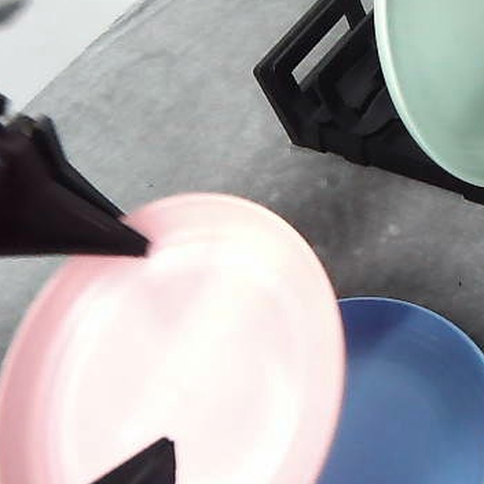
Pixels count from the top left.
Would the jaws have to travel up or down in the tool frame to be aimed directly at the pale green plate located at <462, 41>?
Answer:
Up
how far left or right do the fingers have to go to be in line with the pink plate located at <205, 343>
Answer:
Left: 6.6 cm
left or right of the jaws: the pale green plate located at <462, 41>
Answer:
Right
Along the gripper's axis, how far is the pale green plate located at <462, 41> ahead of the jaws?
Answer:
30.4 cm
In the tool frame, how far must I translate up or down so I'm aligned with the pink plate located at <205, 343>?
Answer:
Down: 6.1 cm
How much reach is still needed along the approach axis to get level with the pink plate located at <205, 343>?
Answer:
18.9 cm
